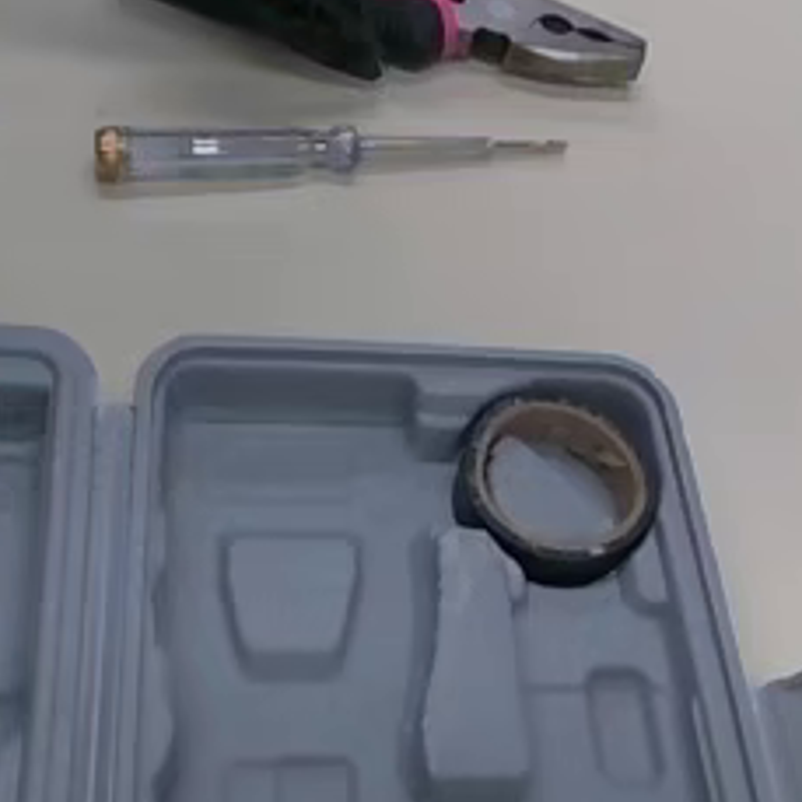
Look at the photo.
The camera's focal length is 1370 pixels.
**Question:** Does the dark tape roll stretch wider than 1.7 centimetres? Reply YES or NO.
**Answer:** YES.

